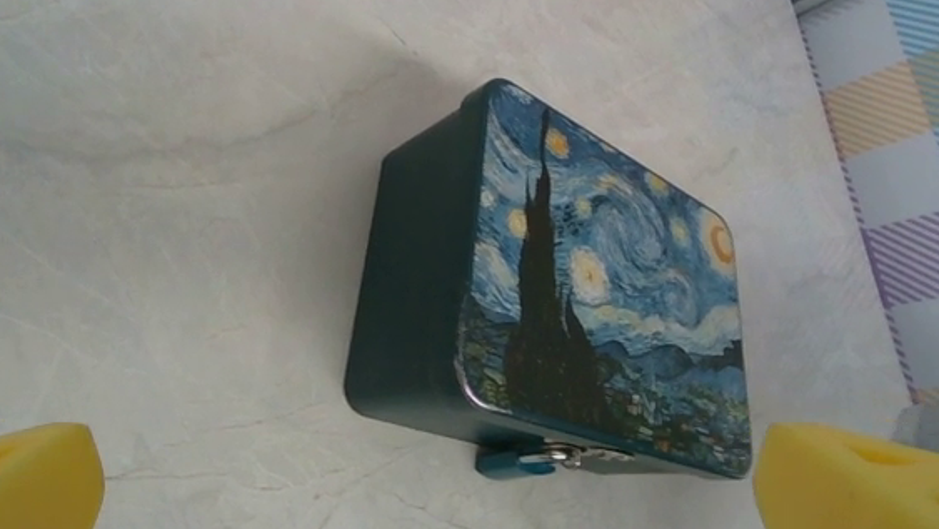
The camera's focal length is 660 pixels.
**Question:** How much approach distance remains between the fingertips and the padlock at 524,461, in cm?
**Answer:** 12.8 centimetres.

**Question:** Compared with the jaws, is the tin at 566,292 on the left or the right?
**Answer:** Right.

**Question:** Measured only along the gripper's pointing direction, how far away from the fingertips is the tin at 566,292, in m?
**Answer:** 0.138 metres.

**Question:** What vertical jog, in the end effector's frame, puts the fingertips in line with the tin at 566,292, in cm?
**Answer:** Down 6.2 centimetres.

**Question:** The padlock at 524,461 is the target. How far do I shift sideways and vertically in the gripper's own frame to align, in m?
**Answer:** Right 0.042 metres / down 0.138 metres.

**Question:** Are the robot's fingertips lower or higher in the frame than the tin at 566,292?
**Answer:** Lower.

